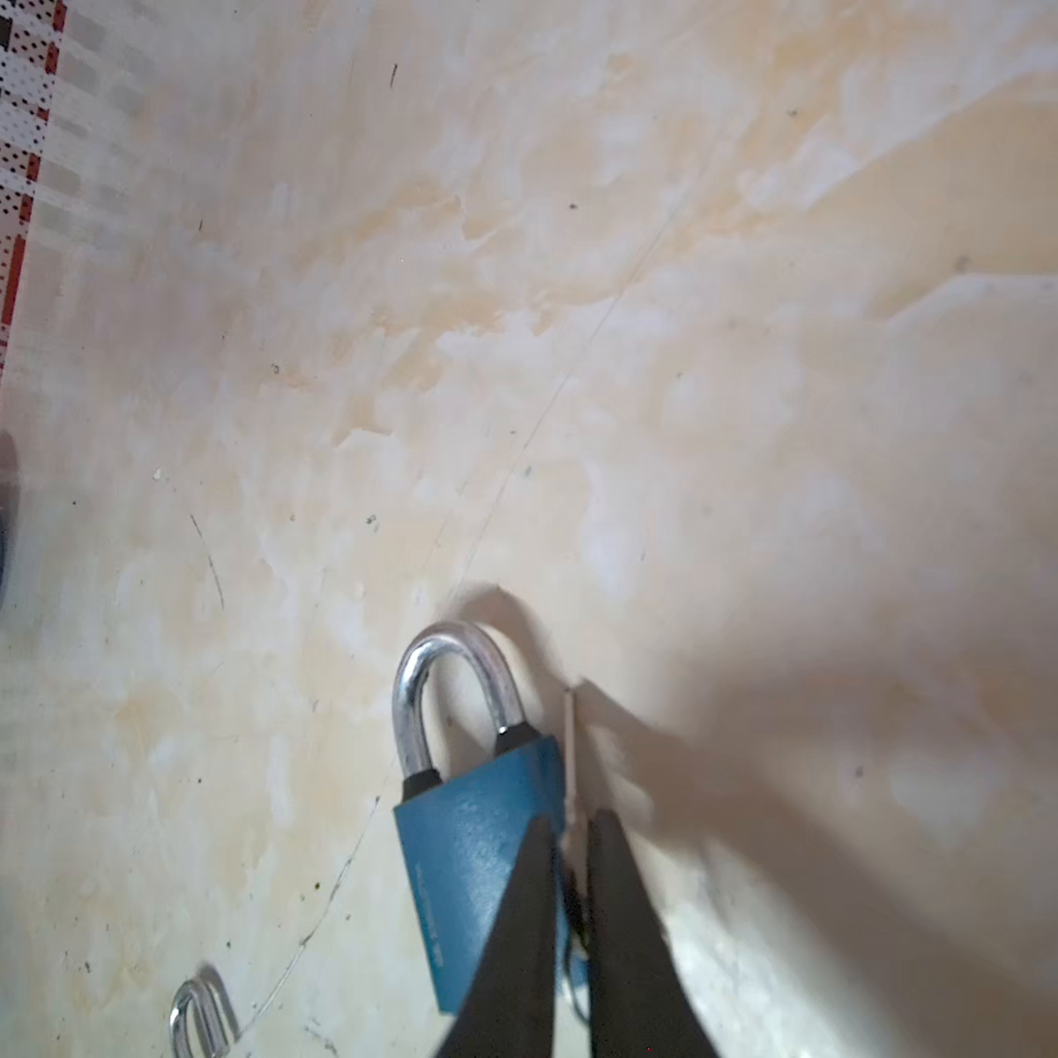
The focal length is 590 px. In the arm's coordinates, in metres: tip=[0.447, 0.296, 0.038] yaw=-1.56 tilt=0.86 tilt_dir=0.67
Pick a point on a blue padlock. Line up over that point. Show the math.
Blue padlock: at (460, 821)
Spot straight below the gripper: (629, 817)
Offset right in the image ≈ -0.028 m
Offset up in the image ≈ -0.002 m
Image right, in the arm's axes = (cos(yaw), sin(yaw)) = (cos(-1.56), sin(-1.56)) = (0.011, -1.000)
Image up, in the arm's axes = (-sin(yaw), cos(yaw)) = (1.000, 0.011)
Move = offset right × image right + offset up × image up = -0.028 × (0.011, -1.000) + (-0.002) × (1.000, 0.011) = (-0.002, 0.028) m
Goal = tip + move = (0.447, 0.296) + (-0.002, 0.028) = (0.445, 0.324) m
Distance to move = √((-0.002)² + 0.028²) = 0.028 m
Lined up before the move (within 0.02 m)? 0.028 ≥ 0.02, so no
